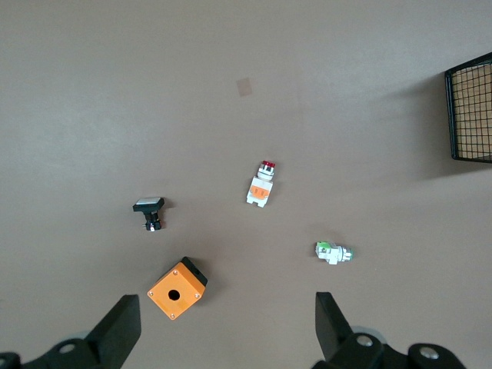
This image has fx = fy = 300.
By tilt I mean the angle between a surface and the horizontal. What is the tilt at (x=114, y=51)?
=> 0 deg
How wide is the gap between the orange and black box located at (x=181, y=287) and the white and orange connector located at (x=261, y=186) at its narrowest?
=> 164 mm
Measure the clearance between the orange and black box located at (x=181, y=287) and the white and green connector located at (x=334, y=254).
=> 217 mm
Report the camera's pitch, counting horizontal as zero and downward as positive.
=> 80 deg
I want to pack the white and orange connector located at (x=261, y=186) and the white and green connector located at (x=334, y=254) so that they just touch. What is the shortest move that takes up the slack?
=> 122 mm
